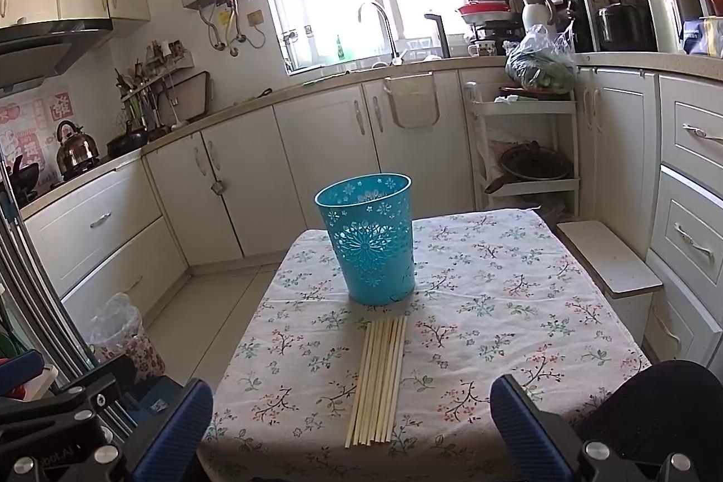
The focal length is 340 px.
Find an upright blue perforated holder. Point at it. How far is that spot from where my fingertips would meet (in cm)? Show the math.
Where the fingertips would meet: at (354, 380), depth ≈ 12.9 cm
Upright blue perforated holder: at (369, 239), depth ≈ 42.5 cm
Forward = object depth − fingertip depth = 42.5 − 12.9 = 29.6 cm
Right of the fingertips ≈ 2.0 cm
Down from the fingertips ≈ -9.4 cm
Total distance = √(forward² + right² + down²) = √(29.6² + 2.0² + (-9.4)²) = 31.1 cm
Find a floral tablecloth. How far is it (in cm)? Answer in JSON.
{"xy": [491, 303], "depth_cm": 43.2}
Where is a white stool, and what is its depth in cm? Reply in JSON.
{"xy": [611, 262], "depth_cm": 68.5}
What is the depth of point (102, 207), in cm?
115.9
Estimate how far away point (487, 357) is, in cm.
35.4
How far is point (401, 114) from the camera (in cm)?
109.0
